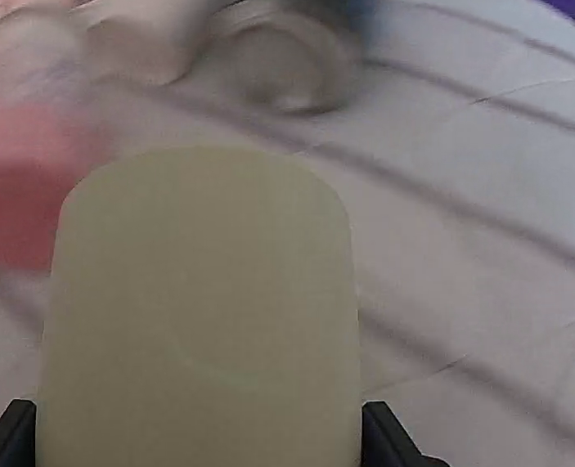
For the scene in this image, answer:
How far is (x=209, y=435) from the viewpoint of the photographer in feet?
0.262

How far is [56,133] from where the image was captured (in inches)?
6.64

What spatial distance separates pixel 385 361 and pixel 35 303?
0.137 m

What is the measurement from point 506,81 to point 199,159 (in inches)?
7.26

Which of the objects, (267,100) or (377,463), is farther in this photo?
(267,100)

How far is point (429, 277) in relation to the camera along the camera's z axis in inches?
6.58

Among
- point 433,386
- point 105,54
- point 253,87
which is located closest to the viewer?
point 433,386

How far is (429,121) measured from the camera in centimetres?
21.1

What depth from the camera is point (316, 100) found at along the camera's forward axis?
212 mm

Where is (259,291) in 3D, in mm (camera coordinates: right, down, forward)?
(-5, 11, 93)

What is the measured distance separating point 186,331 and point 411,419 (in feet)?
0.280

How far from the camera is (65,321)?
9.3 cm

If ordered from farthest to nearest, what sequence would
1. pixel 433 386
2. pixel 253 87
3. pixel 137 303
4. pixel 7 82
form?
pixel 253 87 → pixel 7 82 → pixel 433 386 → pixel 137 303

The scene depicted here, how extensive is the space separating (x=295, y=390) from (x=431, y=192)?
122 mm

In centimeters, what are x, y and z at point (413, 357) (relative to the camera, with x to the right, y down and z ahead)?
(4.0, 3.8, 15.1)

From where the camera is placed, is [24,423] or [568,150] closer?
[24,423]

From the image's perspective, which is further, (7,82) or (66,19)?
(66,19)

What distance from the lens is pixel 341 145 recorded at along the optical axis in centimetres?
20.9

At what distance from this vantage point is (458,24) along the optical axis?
252 mm

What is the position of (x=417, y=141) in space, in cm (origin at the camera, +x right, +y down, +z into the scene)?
(5.5, -3.8, 20.5)

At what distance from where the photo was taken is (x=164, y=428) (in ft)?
0.260

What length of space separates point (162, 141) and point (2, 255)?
90mm
